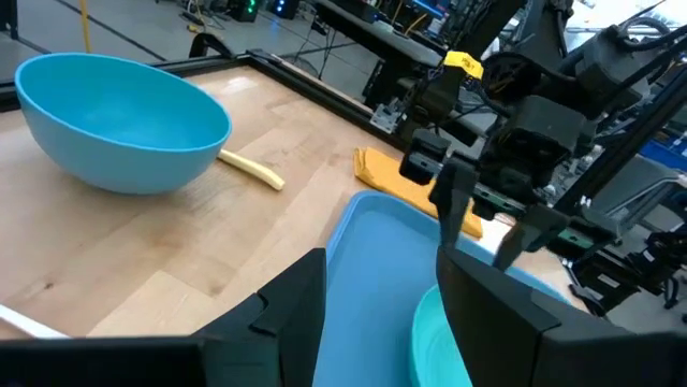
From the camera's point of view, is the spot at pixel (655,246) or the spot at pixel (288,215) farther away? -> Looks like the spot at pixel (655,246).
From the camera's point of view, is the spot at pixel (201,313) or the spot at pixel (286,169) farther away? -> Looks like the spot at pixel (286,169).
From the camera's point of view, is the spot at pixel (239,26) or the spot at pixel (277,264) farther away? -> Looks like the spot at pixel (239,26).
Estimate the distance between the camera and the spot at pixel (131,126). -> The spot at pixel (131,126) sits about 13.2 inches away.
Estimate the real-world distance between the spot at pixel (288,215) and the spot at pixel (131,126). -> Around 6.9 inches.
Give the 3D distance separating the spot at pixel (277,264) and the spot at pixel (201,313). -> Around 3.3 inches, point to point.
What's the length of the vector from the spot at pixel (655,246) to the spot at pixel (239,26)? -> Roughly 188.8 inches in a straight line.
